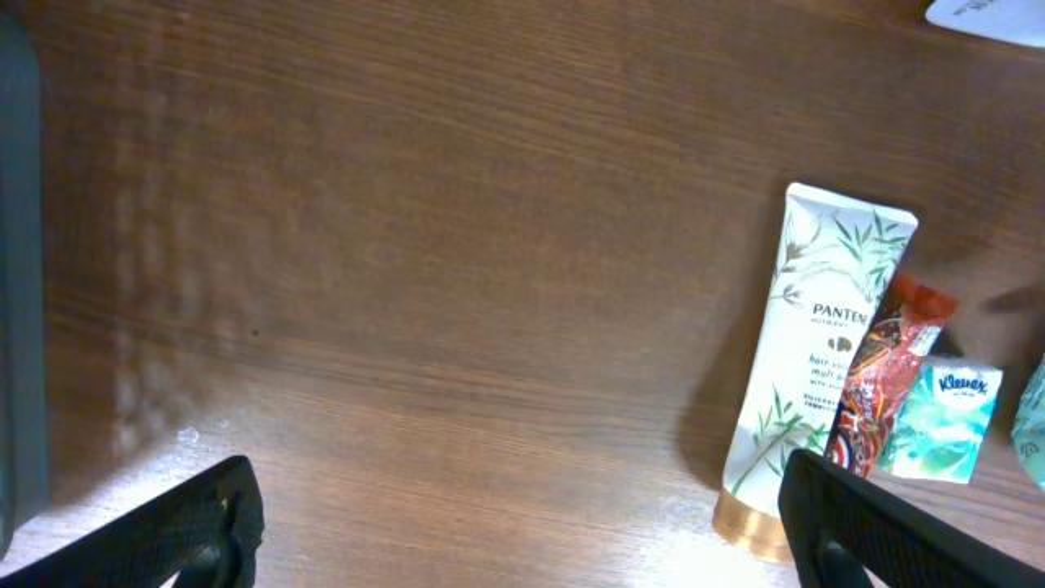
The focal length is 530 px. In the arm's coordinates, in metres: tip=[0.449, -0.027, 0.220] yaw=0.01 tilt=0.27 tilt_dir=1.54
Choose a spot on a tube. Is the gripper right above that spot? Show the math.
Tube: pixel (843, 236)
Spot straight below the gripper: (519, 278)
Gap right in the image ≈ 0.181 m
Gap up in the image ≈ 0.030 m
Image right, in the arm's axes = (cos(yaw), sin(yaw)) = (cos(0.01), sin(0.01)) = (1.000, 0.010)
Image up, in the arm's axes = (-sin(yaw), cos(yaw)) = (-0.010, 1.000)
Move = gap right × image right + gap up × image up = 0.181 × (1.000, 0.010) + 0.030 × (-0.010, 1.000) = (0.181, 0.032) m
New position = tip + move = (0.449, -0.027) + (0.181, 0.032) = (0.630, 0.005) m
Distance to move = √(0.181² + 0.032²) = 0.184 m
Lined up (within 0.02 m)? 0.184 ≥ 0.02, so no
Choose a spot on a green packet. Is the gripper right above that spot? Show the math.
Green packet: pixel (934, 441)
Spot straight below the gripper: (519, 278)
Gap right in the image ≈ 0.249 m
Gap up in the image ≈ -0.091 m
Image right, in the arm's axes = (cos(yaw), sin(yaw)) = (cos(0.01), sin(0.01)) = (1.000, 0.010)
Image up, in the arm's axes = (-sin(yaw), cos(yaw)) = (-0.010, 1.000)
Move = gap right × image right + gap up × image up = 0.249 × (1.000, 0.010) + (-0.091) × (-0.010, 1.000) = (0.250, -0.089) m
New position = tip + move = (0.449, -0.027) + (0.250, -0.089) = (0.699, -0.116) m
Distance to move = √(0.250² + (-0.089)²) = 0.265 m
Lined up (within 0.02 m)? 0.265 ≥ 0.02, so no
